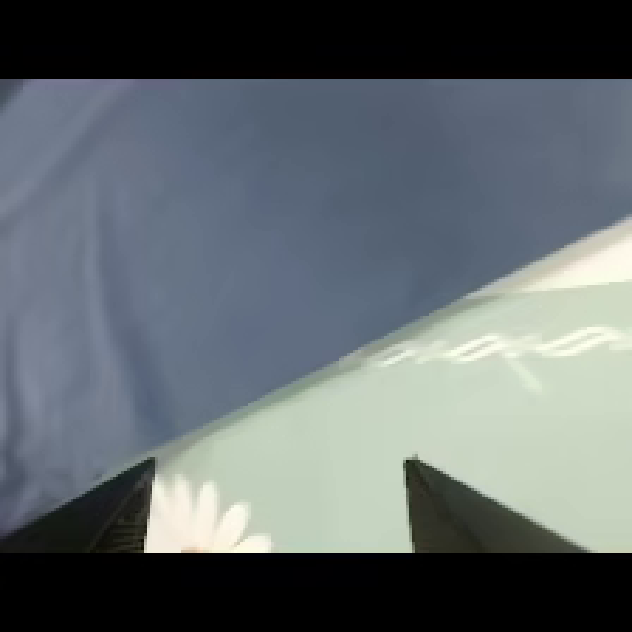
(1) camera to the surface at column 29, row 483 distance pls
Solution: Maybe 43.7 cm.
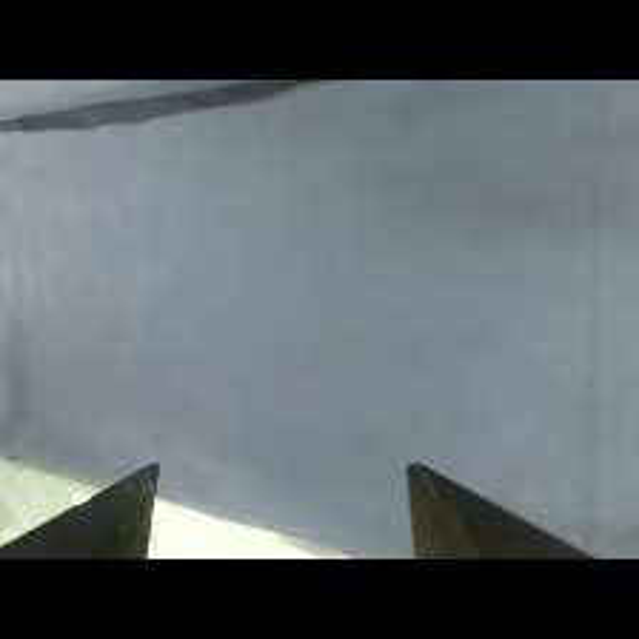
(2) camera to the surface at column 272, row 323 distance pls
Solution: Maybe 29.7 cm.
